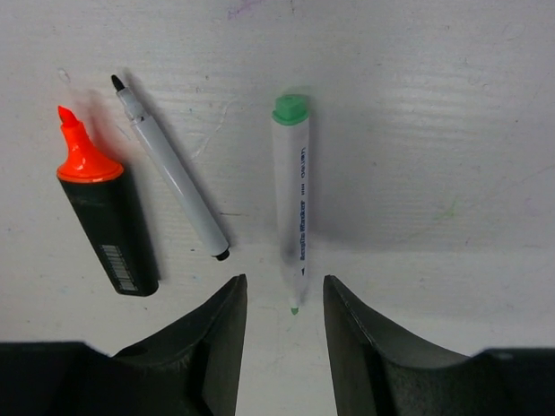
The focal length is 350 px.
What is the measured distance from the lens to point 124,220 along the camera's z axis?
6.09 inches

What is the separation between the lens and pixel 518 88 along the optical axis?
0.113 metres

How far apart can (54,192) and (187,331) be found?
0.122m

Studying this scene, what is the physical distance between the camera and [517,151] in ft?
0.410

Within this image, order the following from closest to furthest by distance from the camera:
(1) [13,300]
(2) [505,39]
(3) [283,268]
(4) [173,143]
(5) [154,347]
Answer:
1. (5) [154,347]
2. (2) [505,39]
3. (4) [173,143]
4. (3) [283,268]
5. (1) [13,300]

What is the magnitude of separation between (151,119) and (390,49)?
0.088 meters

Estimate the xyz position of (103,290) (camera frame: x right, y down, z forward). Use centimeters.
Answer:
(-10.0, 4.7, 20.4)

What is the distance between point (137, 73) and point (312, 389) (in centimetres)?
21.5

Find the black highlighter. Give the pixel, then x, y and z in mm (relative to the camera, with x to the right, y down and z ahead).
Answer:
[104, 218], at (-74, 4, 151)

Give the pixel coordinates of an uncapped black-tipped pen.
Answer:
(168, 177)

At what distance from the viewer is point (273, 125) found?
0.422 ft

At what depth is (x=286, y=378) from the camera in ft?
0.761

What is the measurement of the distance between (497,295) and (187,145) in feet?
0.520

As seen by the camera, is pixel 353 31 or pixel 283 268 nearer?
pixel 353 31

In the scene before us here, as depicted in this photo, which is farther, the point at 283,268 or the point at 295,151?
the point at 283,268

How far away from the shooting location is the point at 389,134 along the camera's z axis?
0.421 feet

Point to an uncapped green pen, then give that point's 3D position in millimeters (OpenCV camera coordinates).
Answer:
[290,195], at (6, -5, 143)

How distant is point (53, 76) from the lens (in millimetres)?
134

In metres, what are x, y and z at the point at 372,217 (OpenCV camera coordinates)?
(0.041, 0.004, 0.150)

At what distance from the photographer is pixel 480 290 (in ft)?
0.540
